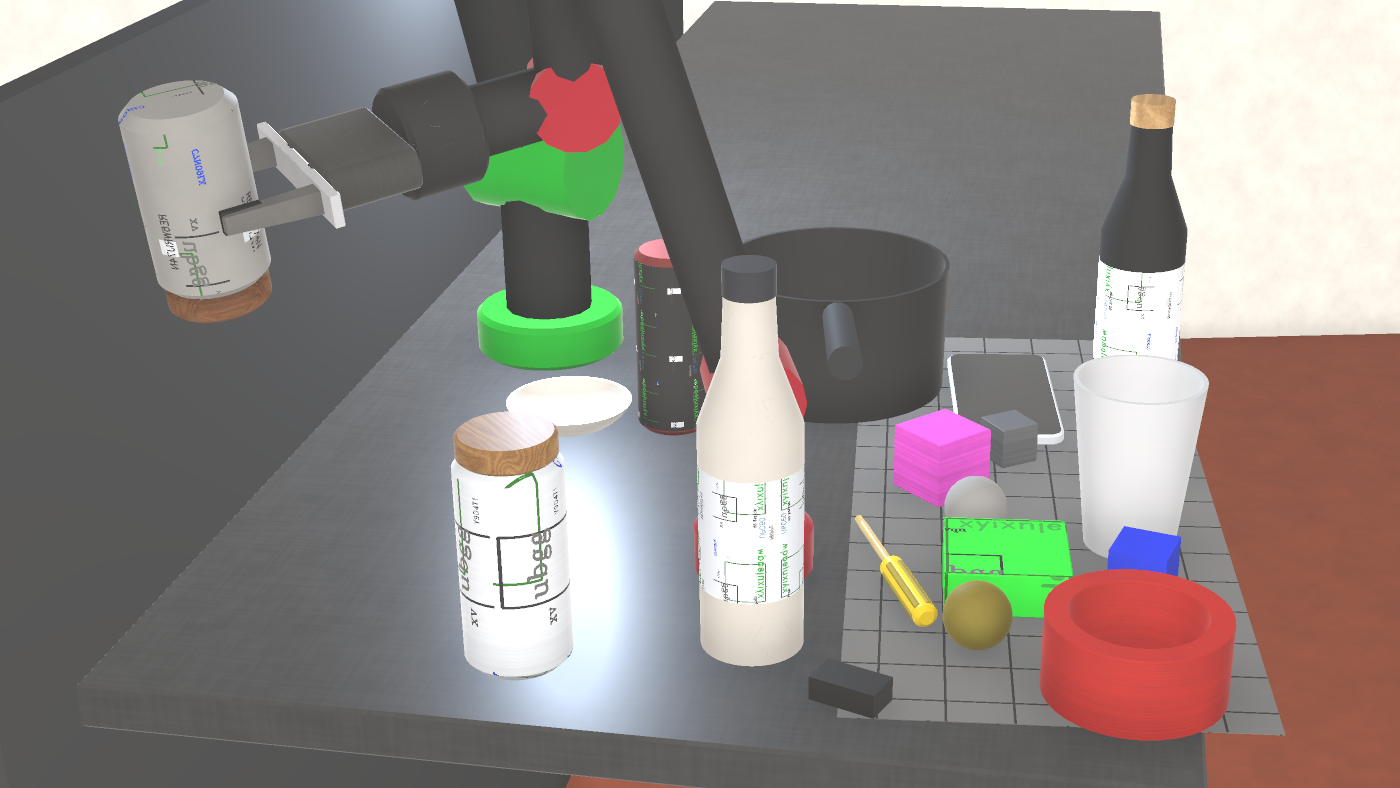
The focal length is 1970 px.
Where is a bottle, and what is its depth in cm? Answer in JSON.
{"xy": [1143, 243], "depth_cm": 137.1}
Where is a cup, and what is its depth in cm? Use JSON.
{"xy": [1135, 443], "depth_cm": 118.7}
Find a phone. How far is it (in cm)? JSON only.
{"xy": [1005, 390], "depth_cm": 146.3}
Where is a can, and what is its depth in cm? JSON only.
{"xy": [665, 346], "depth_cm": 138.9}
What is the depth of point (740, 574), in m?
1.099
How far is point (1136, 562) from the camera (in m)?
1.163
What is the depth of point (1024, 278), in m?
1.714
